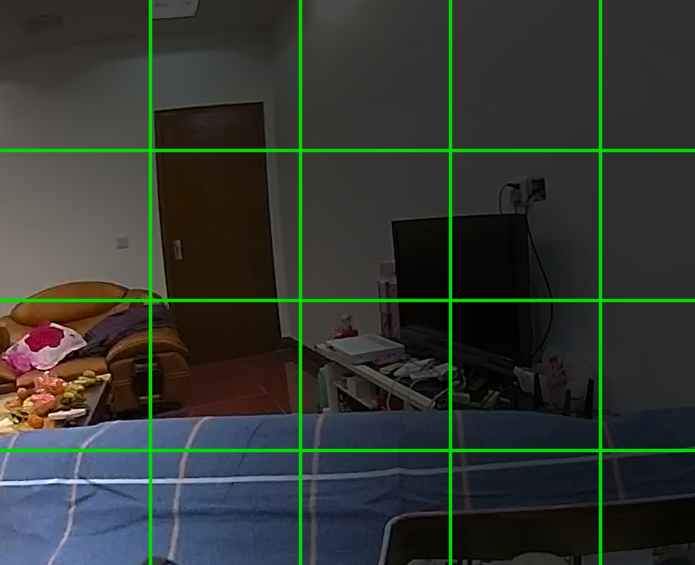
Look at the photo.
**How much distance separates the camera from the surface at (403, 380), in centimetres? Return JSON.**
{"estimate_cm": 181}

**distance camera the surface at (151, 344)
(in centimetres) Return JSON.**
{"estimate_cm": 316}

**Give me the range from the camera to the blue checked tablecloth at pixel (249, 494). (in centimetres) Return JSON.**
{"estimate_cm": 31}

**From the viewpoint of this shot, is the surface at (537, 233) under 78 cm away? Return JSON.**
{"estimate": false}

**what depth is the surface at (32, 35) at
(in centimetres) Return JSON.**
{"estimate_cm": 346}

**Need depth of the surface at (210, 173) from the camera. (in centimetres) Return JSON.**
{"estimate_cm": 433}

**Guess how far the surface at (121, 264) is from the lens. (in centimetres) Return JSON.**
{"estimate_cm": 407}

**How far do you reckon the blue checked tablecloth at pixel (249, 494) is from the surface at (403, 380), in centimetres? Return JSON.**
{"estimate_cm": 153}

